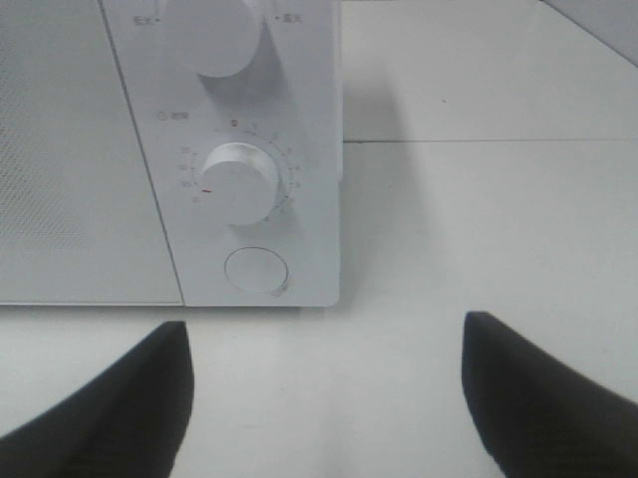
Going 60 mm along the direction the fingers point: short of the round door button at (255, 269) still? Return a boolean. true
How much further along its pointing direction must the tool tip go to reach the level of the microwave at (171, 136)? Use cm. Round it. Roughly 13 cm ahead of the tips.
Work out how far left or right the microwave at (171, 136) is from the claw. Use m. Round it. 0.07 m left, roughly.
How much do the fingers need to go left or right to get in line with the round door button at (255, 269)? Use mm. From here, 33 mm left.
